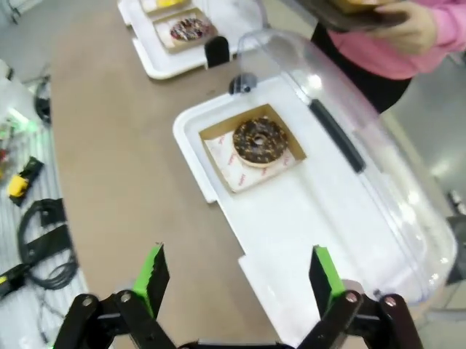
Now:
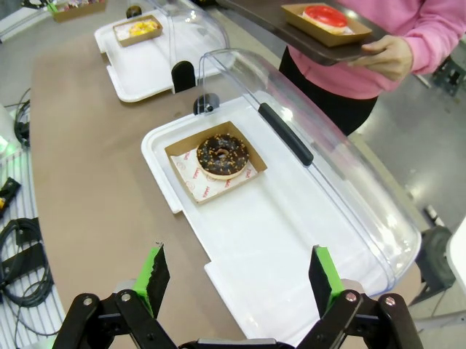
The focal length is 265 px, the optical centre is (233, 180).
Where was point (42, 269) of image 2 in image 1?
[68, 251]
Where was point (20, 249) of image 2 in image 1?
[44, 231]
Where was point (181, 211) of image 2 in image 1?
[216, 201]
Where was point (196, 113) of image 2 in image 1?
[231, 93]
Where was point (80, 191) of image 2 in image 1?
[108, 176]
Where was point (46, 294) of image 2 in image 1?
[71, 276]
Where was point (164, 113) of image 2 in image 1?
[196, 91]
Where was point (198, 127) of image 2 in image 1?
[234, 109]
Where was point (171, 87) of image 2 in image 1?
[204, 63]
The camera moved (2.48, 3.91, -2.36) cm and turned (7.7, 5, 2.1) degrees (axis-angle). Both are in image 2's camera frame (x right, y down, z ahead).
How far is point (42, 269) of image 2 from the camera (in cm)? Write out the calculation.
Match in image 1: (68, 251)
Lens distortion: too large to triangulate
Estimated depth: about 49.0 cm
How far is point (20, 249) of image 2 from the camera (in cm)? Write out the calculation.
Match in image 1: (44, 231)
Lens distortion: too large to triangulate
Estimated depth: about 50.2 cm
